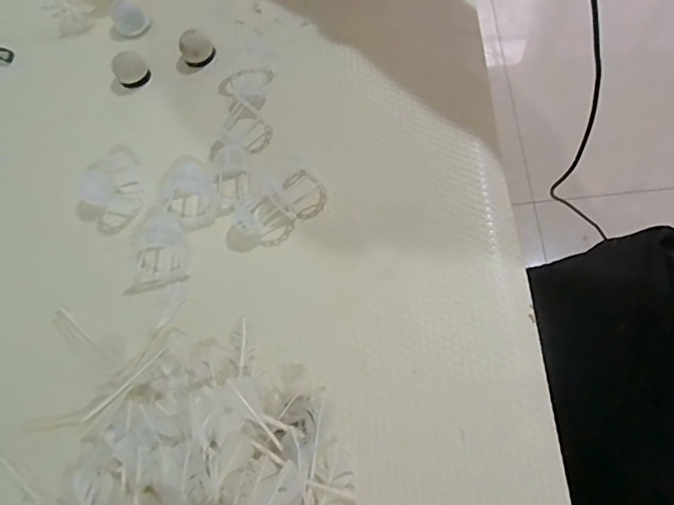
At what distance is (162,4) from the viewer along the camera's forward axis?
477 millimetres

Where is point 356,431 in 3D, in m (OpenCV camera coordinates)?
(0.013, 0.113, 0.328)

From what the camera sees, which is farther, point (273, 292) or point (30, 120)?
point (30, 120)

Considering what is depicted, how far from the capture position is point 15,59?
48.0cm

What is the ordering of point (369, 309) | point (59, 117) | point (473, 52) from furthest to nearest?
1. point (59, 117)
2. point (473, 52)
3. point (369, 309)

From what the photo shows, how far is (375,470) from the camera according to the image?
318mm

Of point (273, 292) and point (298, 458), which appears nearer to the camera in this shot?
point (298, 458)

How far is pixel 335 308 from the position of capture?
1.175 ft

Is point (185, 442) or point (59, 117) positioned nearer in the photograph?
point (185, 442)

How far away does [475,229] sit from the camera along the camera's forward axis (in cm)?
35.8

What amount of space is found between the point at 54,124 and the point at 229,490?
0.327 m

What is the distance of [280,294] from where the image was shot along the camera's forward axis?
0.368 meters

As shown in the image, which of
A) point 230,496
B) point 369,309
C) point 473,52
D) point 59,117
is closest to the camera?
point 230,496

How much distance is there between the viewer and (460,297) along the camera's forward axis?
344 mm

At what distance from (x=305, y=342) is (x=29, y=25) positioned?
1.297 ft

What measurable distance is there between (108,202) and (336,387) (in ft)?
0.729

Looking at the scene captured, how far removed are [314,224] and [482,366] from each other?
0.508ft

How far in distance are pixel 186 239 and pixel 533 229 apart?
89.1 cm

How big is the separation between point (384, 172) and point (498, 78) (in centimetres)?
94.6

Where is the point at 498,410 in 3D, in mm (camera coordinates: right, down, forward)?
(103, 100, 318)

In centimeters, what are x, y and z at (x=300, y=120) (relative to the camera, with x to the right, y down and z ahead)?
(-2.8, -10.7, 41.3)

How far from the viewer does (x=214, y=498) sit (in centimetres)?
31.0

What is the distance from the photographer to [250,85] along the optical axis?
42.8 cm
